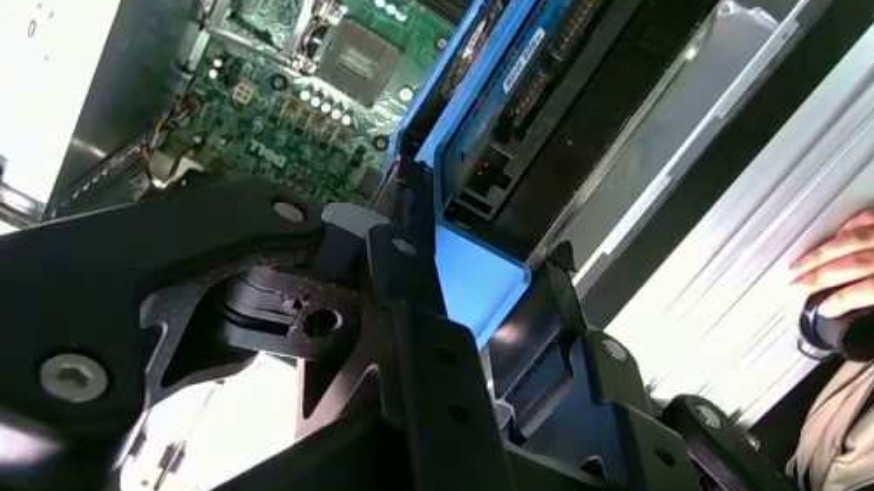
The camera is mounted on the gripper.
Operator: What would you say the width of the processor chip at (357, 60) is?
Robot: Maybe 0.041 m.
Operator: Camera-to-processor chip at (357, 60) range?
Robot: I'd estimate 0.426 m.
